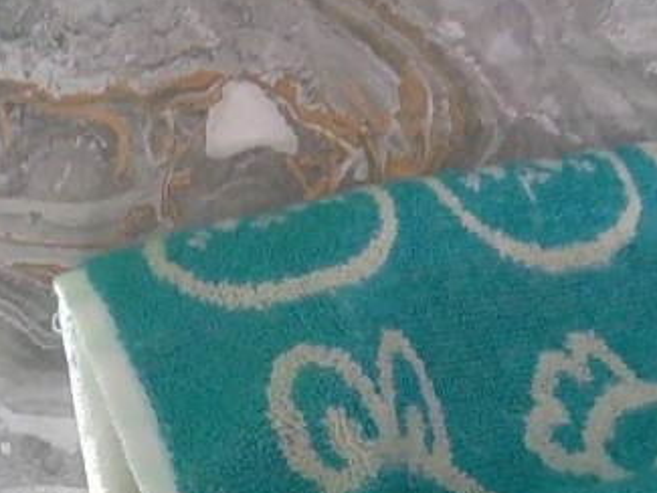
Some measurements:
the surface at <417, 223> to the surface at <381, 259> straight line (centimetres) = 1.3
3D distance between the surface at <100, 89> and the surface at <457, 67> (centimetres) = 8.6
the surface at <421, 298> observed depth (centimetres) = 15.9
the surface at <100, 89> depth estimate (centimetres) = 17.3
